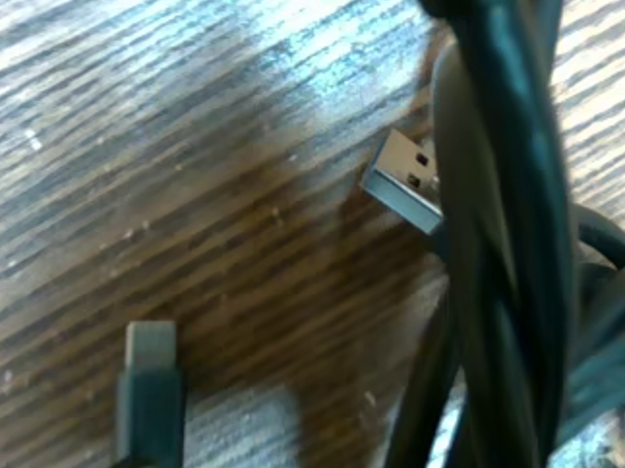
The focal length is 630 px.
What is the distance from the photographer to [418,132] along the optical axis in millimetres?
106

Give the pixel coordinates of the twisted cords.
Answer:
(509, 291)

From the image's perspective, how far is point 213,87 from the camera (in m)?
0.103

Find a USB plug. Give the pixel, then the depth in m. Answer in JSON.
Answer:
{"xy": [407, 184], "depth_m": 0.102}

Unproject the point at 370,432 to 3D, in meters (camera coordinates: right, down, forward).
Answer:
(0.011, 0.036, 0.113)

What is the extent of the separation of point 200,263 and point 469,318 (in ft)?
0.174

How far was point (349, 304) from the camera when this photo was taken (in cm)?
11.0

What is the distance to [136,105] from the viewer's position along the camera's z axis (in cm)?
10.3

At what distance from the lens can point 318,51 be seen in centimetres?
10.4

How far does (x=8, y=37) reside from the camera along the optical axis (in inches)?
3.96

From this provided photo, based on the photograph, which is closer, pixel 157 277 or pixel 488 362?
pixel 488 362

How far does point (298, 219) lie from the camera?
0.351ft

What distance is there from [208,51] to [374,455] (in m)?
0.076

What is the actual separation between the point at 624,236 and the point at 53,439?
102 millimetres

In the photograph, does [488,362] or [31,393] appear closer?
[488,362]

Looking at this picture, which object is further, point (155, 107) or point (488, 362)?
point (155, 107)

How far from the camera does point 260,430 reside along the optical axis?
0.112 metres

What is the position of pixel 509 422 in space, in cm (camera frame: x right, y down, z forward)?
(2.2, 2.1, 6.7)

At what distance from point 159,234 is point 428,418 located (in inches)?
2.05
